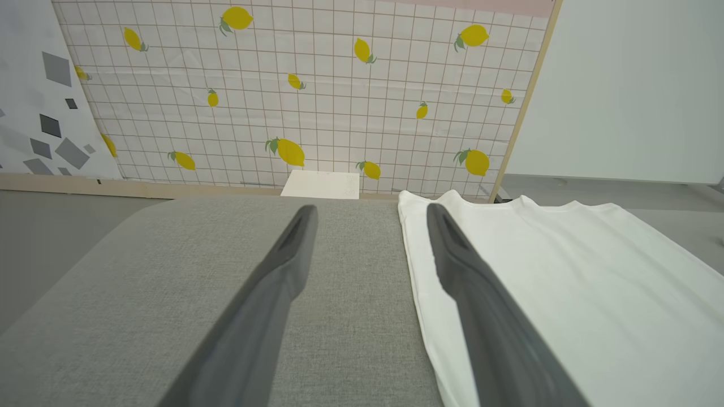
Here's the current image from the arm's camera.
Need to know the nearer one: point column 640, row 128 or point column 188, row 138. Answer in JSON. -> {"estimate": "point column 188, row 138"}
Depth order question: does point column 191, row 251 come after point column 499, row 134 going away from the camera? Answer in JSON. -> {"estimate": false}
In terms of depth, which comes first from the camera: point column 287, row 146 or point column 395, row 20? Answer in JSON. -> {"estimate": "point column 395, row 20"}
